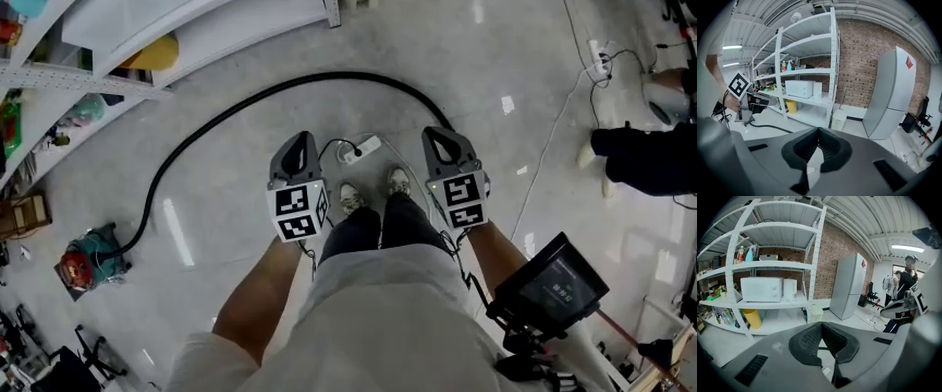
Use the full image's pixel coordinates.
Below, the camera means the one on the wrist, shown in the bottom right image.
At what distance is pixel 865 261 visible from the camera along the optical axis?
1.037 m

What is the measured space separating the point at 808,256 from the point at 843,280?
35.70 inches

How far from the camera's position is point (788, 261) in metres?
0.434

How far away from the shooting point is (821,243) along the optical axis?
1.087m

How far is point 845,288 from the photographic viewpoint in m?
1.179

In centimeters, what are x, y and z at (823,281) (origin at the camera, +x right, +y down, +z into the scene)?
(4.9, -29.3, 141.8)

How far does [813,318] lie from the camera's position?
2.798 ft

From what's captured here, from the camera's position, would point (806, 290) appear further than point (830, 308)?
No

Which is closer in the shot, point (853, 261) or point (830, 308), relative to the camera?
point (853, 261)

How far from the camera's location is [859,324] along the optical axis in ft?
3.795

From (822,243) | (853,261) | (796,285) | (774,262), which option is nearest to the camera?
(774,262)

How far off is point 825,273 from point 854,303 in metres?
1.018

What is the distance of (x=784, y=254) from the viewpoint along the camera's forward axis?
0.852 metres

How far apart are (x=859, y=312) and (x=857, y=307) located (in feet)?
1.504

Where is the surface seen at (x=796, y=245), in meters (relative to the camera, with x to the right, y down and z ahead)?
(-0.417, -0.831, 0.777)

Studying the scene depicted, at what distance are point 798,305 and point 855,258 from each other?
4.106ft

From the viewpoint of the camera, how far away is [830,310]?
5.421 feet
